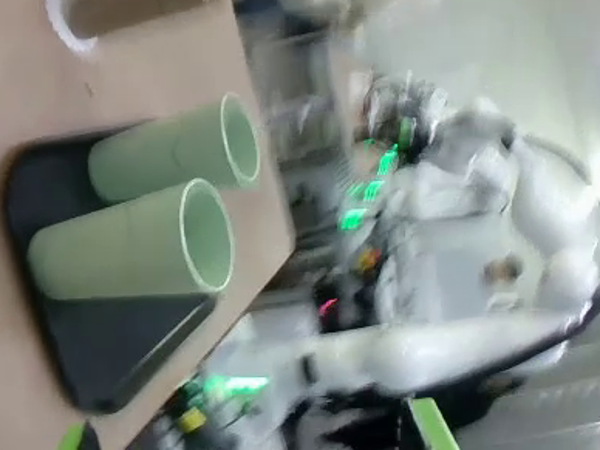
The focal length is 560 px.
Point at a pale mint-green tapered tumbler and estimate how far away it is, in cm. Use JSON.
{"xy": [207, 143], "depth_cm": 48.9}
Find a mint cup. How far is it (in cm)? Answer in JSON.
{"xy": [166, 242], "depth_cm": 38.7}
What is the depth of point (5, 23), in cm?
46.1
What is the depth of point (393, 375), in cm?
89.6
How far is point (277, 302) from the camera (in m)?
2.571
